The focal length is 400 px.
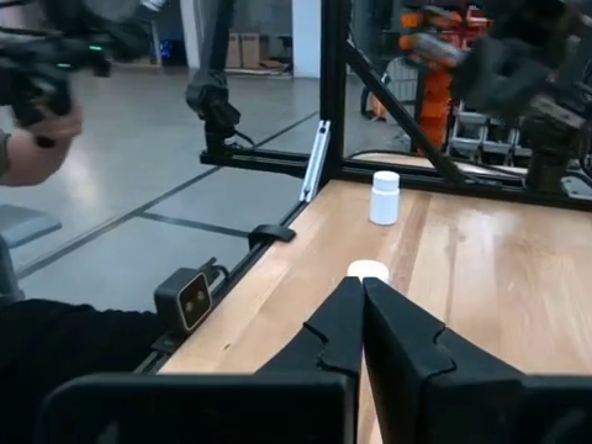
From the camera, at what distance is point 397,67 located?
2.503 metres

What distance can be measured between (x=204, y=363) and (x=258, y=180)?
8.553 feet

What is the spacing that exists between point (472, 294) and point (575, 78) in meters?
0.235

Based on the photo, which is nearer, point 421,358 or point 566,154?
point 421,358

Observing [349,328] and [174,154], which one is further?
[174,154]

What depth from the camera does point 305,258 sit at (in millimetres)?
494

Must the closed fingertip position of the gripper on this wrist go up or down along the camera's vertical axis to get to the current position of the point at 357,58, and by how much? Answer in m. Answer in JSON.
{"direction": "up", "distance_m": 0.278}

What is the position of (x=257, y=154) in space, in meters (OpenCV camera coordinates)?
(-0.076, -0.134, 0.805)

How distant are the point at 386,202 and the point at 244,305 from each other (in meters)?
0.252

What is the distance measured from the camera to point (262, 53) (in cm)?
566.4

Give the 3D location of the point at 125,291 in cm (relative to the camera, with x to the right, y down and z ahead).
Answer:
(-73.6, 30.2, 175.9)

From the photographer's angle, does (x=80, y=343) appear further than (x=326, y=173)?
No

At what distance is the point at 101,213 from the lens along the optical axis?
8.078 feet

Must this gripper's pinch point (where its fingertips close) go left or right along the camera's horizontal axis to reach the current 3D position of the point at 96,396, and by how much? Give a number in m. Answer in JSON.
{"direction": "left", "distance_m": 0.035}

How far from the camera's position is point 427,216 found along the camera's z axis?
0.585 meters

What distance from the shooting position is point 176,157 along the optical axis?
3404mm

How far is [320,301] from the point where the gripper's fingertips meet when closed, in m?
0.316

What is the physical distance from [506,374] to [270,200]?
2.575m

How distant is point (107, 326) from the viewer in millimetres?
641

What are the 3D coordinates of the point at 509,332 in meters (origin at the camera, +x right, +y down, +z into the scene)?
(0.204, 0.105, 0.365)

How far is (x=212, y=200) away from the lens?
263.6 cm

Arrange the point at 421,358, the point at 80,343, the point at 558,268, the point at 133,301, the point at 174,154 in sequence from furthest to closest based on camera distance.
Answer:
the point at 174,154, the point at 133,301, the point at 80,343, the point at 558,268, the point at 421,358

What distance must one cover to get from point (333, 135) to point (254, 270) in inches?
12.74

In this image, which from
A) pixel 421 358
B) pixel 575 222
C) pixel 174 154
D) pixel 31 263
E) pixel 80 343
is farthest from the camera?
pixel 174 154

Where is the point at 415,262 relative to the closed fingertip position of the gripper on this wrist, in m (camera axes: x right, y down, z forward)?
(0.129, 0.030, 0.370)

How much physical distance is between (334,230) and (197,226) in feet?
5.998

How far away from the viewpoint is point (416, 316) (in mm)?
77
